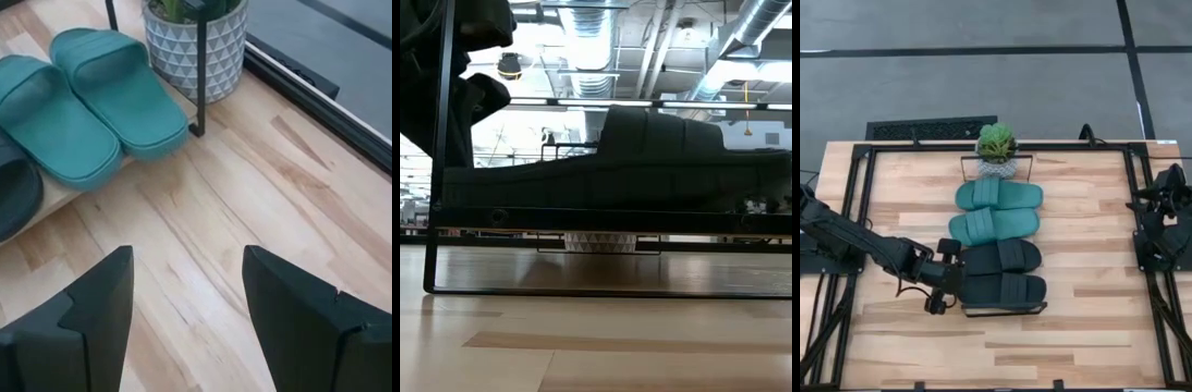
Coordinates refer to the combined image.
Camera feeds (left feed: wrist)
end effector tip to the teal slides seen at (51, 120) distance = 35.4 cm
